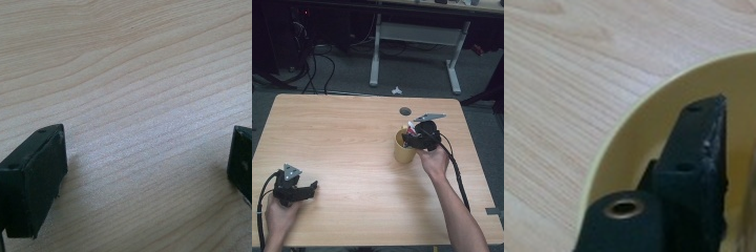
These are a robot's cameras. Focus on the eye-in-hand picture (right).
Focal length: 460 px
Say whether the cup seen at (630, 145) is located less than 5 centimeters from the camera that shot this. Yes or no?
No.

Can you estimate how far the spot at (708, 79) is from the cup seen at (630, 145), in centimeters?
It's about 2.4 centimeters.

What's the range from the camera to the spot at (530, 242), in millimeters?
That's 218 millimeters.

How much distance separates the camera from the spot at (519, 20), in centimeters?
The depth is 28.6 centimeters.

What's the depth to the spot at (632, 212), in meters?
About 0.075 meters from the camera.

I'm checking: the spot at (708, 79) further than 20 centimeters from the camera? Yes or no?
No.

